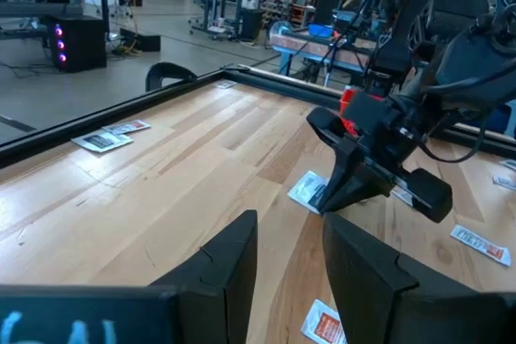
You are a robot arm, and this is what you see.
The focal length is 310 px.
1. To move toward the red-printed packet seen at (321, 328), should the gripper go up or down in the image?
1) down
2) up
1)
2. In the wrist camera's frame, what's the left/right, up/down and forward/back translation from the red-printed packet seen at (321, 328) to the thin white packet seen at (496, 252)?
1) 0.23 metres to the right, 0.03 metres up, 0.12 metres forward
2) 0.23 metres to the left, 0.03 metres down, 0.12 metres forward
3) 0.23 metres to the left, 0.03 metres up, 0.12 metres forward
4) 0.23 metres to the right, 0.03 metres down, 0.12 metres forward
1)
